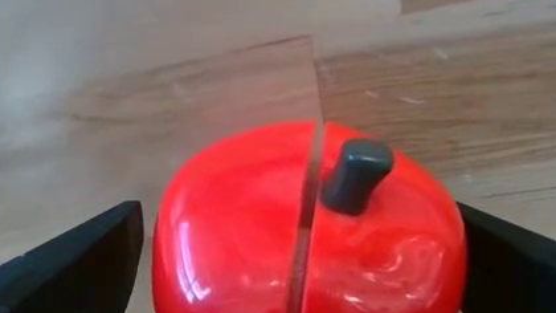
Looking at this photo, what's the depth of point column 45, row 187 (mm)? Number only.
109
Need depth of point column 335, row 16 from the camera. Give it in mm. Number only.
98
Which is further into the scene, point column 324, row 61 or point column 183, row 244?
point column 324, row 61
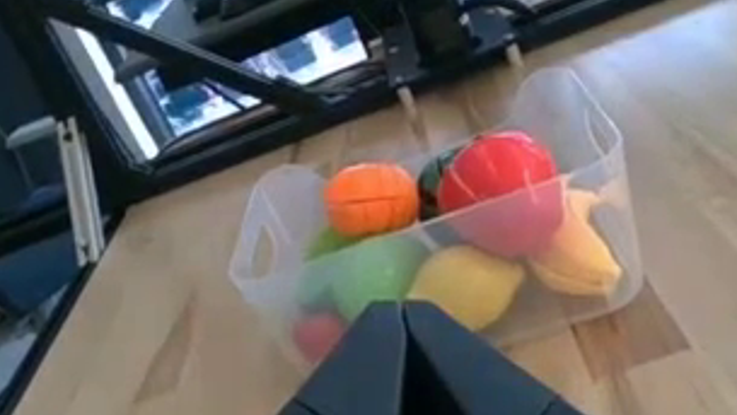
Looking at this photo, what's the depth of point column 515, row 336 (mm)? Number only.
392
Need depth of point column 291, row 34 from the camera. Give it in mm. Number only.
1172
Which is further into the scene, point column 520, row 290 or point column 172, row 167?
point column 172, row 167
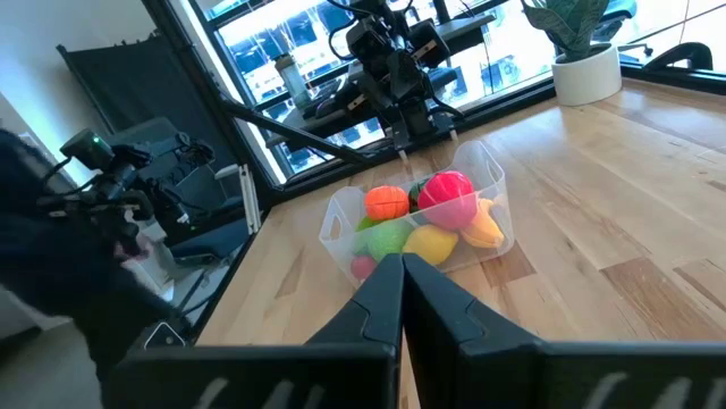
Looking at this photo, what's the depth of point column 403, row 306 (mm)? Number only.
82
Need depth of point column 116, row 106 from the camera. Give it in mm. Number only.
2854
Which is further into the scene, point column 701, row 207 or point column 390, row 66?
point column 390, row 66
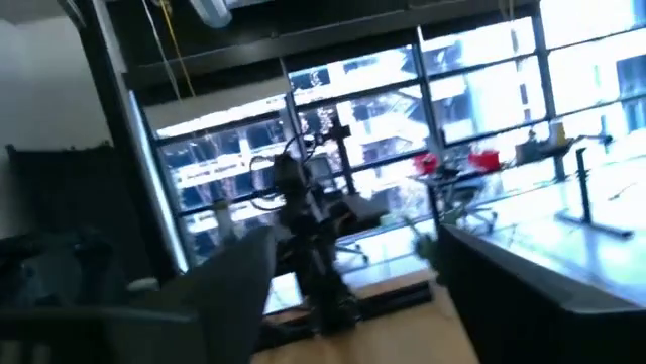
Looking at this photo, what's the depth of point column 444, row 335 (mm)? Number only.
712
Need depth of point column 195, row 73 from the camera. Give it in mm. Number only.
3315
